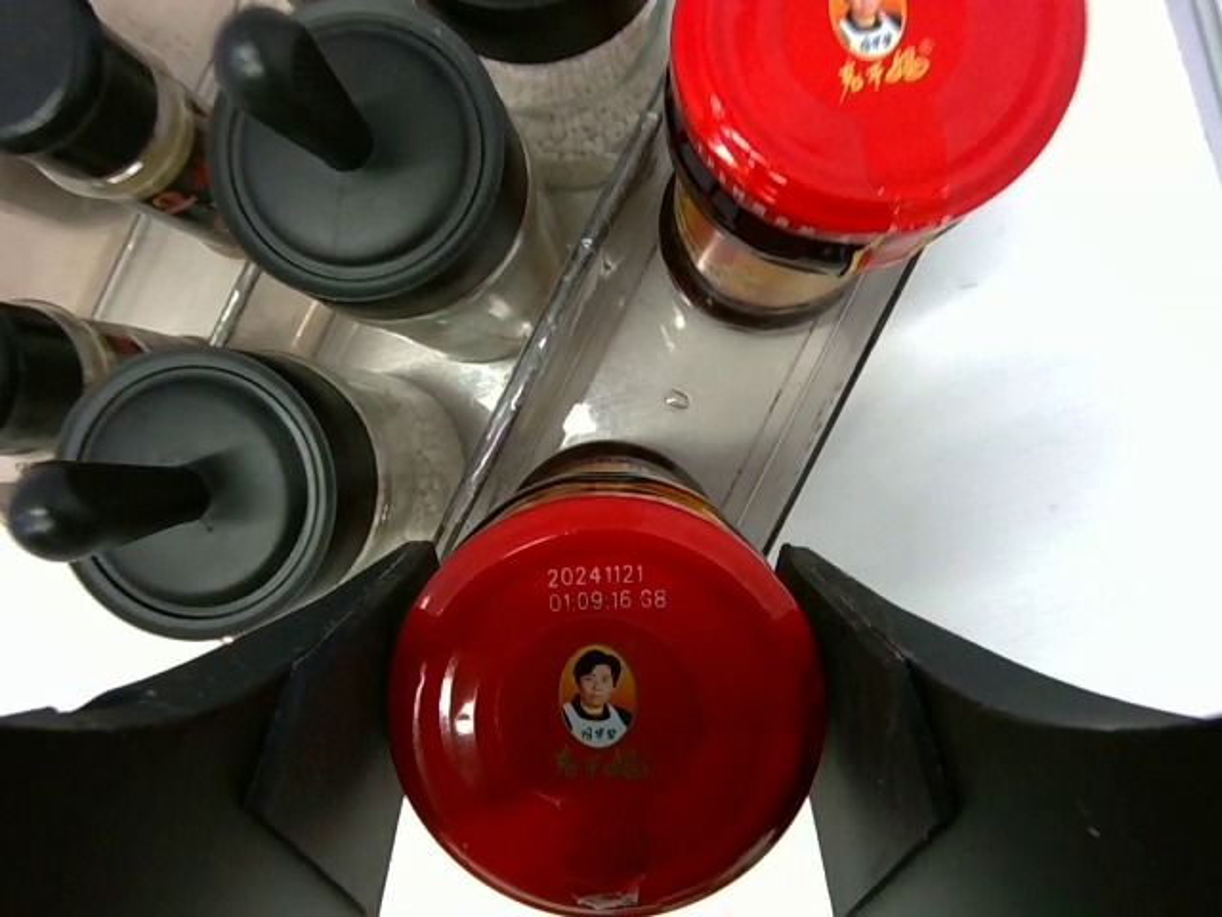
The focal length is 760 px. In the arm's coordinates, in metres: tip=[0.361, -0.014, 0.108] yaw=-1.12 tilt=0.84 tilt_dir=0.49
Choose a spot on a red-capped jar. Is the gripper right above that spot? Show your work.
Red-capped jar: at (608, 677)
Where the gripper would land: (604, 560)
Error right in the image ≈ 0.003 m
Error up in the image ≈ -0.009 m
Image right, in the arm's axes = (cos(yaw), sin(yaw)) = (cos(-1.12), sin(-1.12)) = (0.436, -0.900)
Image up, in the arm's axes = (-sin(yaw), cos(yaw)) = (0.900, 0.436)
Move = error right × image right + error up × image up = 0.003 × (0.436, -0.900) + (-0.009) × (0.900, 0.436) = (-0.007, -0.007) m
Target = tip + move = (0.361, -0.014) + (-0.007, -0.007) = (0.354, -0.021) m
Length of the move = √((-0.007)² + (-0.007)²) = 0.010 m
Lined up (within 0.02 m)? 0.010 < 0.02, so yes
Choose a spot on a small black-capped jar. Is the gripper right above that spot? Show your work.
Small black-capped jar: at (375, 182)
Where the gripper would land: (604, 560)
Error right in the image ≈ -0.044 m
Error up in the image ≈ 0.074 m
Image right, in the arm's axes = (cos(yaw), sin(yaw)) = (cos(-1.12), sin(-1.12)) = (0.436, -0.900)
Image up, in the arm's axes = (-sin(yaw), cos(yaw)) = (0.900, 0.436)
Move = error right × image right + error up × image up = -0.044 × (0.436, -0.900) + 0.074 × (0.900, 0.436) = (0.047, 0.072) m
Target = tip + move = (0.361, -0.014) + (0.047, 0.072) = (0.408, 0.058) m
Length of the move = √(0.047² + 0.072²) = 0.086 m
Lined up (within 0.02 m)? 0.086 ≥ 0.02, so no
